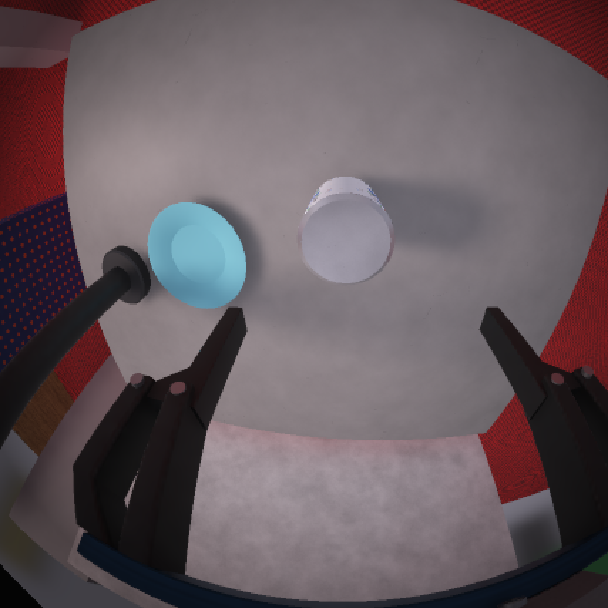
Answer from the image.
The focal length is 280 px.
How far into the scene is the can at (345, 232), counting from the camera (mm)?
That's 194mm.
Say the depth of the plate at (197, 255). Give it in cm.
Roughly 34.1cm.
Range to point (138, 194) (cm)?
Its depth is about 30.9cm.
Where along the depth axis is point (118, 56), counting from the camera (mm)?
Somewhere near 205mm.
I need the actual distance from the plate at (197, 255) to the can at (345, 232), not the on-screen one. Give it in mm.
~223mm
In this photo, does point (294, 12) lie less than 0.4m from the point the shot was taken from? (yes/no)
yes
